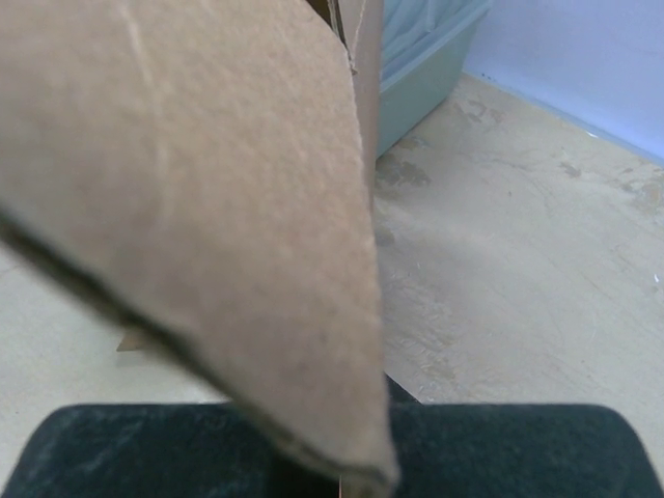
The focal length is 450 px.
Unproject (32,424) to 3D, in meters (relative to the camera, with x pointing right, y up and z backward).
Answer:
(-0.209, -0.123, -0.320)

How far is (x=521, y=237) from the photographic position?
0.41 m

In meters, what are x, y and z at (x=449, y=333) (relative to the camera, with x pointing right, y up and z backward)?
(0.094, -0.067, -0.353)

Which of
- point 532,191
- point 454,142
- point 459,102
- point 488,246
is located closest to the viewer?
point 488,246

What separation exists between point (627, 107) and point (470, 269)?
0.28 m

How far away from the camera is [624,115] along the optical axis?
486mm

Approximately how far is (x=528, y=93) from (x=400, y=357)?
0.37 metres

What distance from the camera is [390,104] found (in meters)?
0.39

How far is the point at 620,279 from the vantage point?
377mm

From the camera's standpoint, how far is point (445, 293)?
1.226ft

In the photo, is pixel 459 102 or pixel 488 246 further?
pixel 459 102

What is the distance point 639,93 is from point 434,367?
380mm

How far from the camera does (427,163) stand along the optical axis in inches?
18.13

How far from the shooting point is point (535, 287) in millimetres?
374

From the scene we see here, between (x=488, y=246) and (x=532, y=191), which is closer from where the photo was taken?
(x=488, y=246)

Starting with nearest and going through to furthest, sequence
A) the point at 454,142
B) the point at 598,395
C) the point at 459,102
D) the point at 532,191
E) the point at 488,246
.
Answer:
the point at 598,395, the point at 488,246, the point at 532,191, the point at 454,142, the point at 459,102

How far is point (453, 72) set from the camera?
0.48m

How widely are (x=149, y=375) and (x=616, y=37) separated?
0.54 meters

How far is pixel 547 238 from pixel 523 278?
0.05 metres

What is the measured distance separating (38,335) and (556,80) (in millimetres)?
583

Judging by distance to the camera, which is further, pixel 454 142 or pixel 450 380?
pixel 454 142

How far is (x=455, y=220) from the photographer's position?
1.370ft

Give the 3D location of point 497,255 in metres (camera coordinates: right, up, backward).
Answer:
(0.147, -0.006, -0.394)
